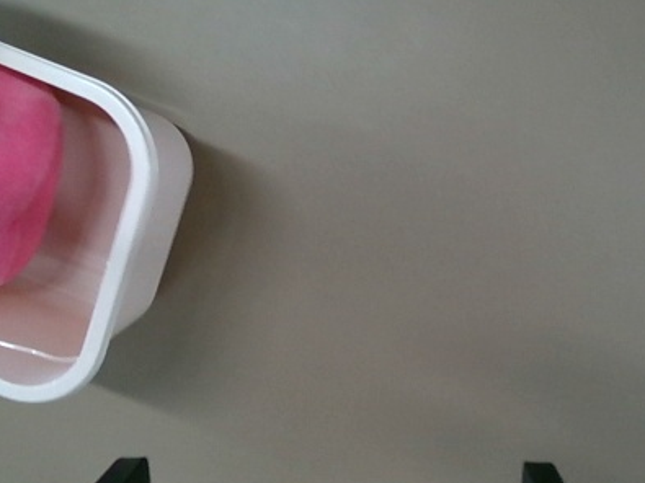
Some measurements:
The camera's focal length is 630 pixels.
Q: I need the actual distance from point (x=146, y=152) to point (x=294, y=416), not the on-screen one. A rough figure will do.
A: 29 cm.
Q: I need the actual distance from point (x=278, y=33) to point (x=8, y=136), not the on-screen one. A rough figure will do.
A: 23 cm.
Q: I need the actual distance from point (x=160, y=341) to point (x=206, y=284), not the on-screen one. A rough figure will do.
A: 7 cm.
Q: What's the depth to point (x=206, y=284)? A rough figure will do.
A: 59 cm.
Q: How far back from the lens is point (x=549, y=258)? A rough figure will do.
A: 53 cm.
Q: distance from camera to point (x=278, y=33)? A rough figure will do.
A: 55 cm.
